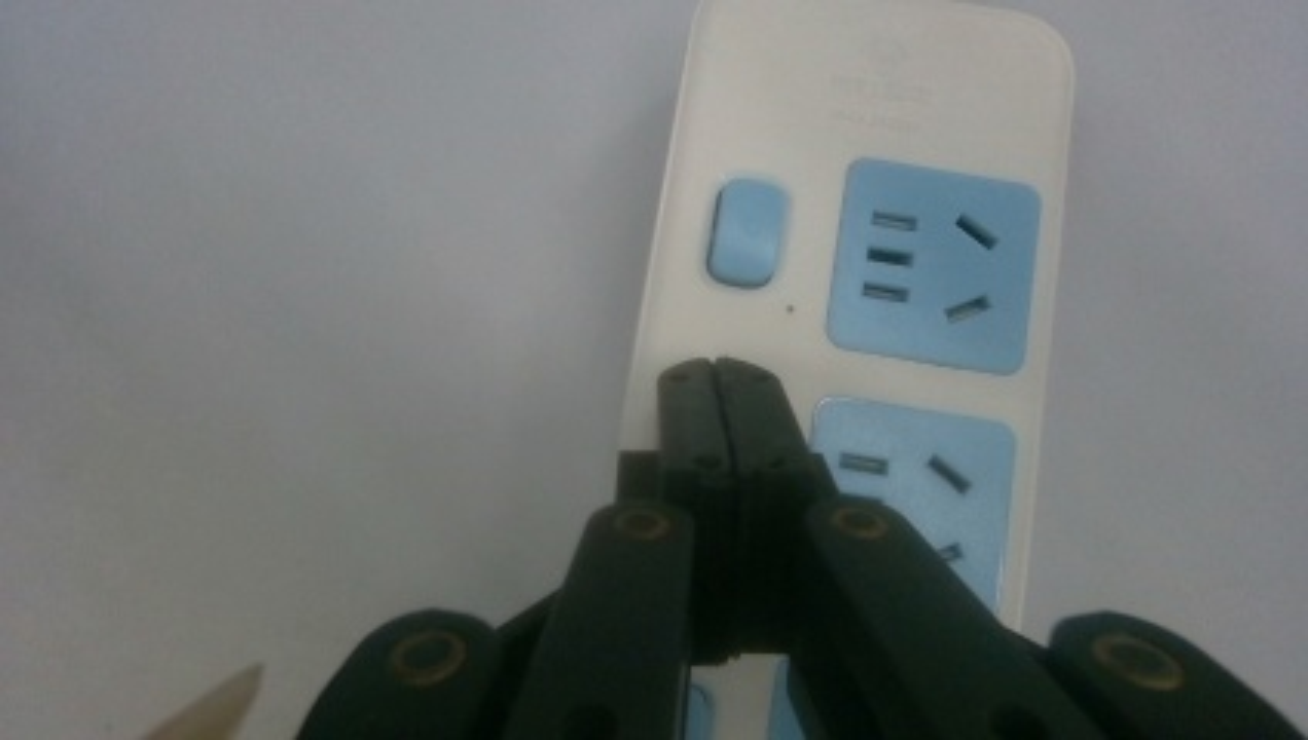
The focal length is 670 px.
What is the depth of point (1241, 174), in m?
0.150
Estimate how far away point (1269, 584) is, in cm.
14.0
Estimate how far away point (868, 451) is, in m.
0.113
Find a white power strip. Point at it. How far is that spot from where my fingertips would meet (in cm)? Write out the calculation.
Where the fingertips would meet: at (705, 408), depth ~ 11.2 cm
White power strip: at (856, 254), depth ~ 11.7 cm
Forward = object depth - fingertip depth = 11.7 - 11.2 = 0.5 cm
Right of the fingertips ~ 2.7 cm
Down from the fingertips ~ -2.7 cm
Straight-line distance = sqrt(forward**2 + right**2 + down**2) = sqrt(0.5**2 + 2.7**2 + (-2.7)**2) = 3.9 cm
